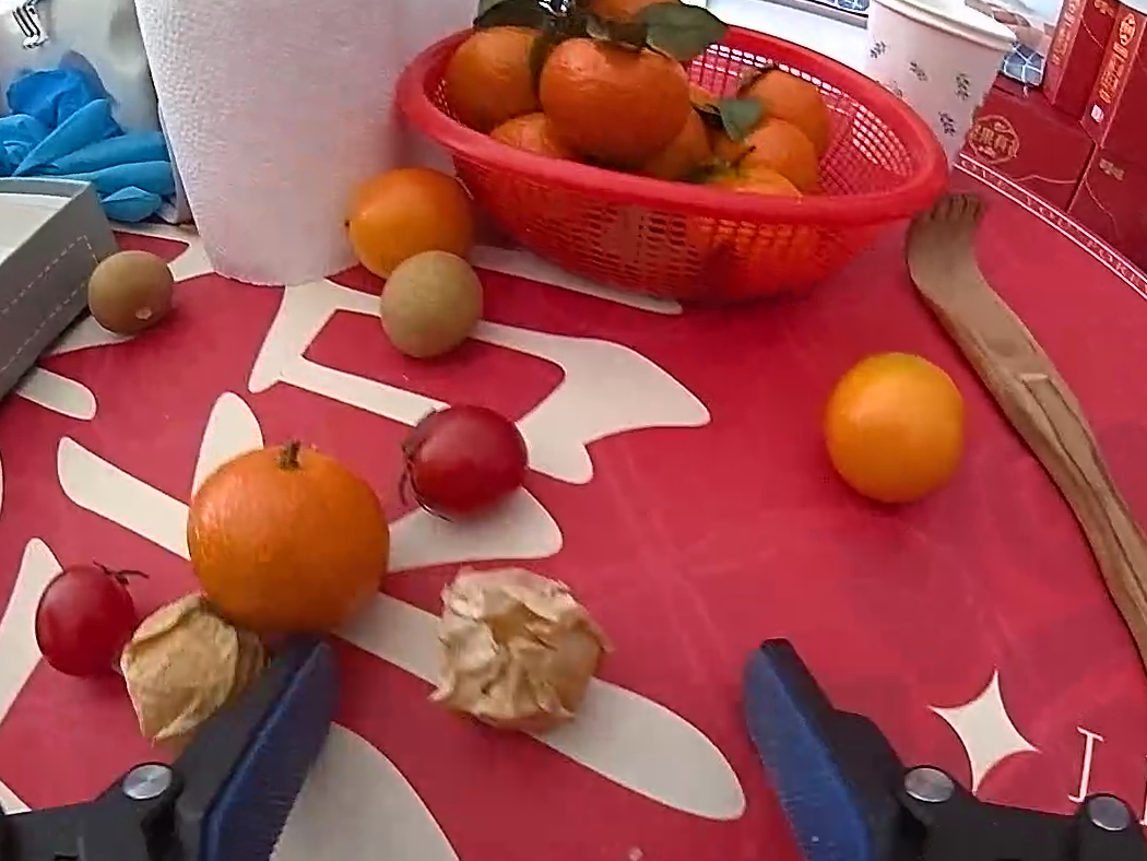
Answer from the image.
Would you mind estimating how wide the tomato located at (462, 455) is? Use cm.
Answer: Something like 2.4 cm.
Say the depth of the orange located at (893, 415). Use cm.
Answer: Somewhere near 12.7 cm.
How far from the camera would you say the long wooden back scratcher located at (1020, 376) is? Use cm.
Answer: About 16.3 cm from the camera.
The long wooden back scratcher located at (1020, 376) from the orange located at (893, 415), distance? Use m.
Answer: I get 0.080 m.
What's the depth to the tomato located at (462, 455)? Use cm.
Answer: Roughly 12.9 cm from the viewpoint.
